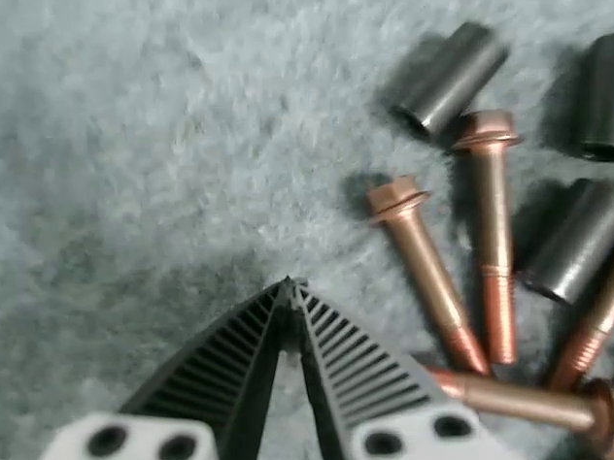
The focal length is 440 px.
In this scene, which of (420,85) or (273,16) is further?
(273,16)

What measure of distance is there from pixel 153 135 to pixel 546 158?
0.126 metres

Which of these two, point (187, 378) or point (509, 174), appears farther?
point (509, 174)

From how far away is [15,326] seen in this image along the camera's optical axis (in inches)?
5.78

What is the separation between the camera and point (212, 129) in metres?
0.146

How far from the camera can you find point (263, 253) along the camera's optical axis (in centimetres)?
14.1

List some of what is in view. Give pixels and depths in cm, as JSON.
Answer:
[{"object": "bolt", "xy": [425, 275], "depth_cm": 12.8}, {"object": "sleeve", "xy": [453, 77], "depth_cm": 12.6}]

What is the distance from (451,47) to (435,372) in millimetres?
92

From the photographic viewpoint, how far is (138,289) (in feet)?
0.471

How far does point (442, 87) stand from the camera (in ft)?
0.413

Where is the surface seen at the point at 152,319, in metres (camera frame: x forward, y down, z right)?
(0.142, 0.029, -0.050)

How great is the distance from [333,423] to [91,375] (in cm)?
10.0

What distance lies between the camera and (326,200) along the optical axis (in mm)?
140

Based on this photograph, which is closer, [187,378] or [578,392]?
[187,378]

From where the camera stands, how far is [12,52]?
156 mm

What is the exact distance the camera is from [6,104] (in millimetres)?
154

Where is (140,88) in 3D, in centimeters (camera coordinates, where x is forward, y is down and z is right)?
(15.0, -4.8, -5.7)

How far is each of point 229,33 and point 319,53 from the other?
0.031 meters
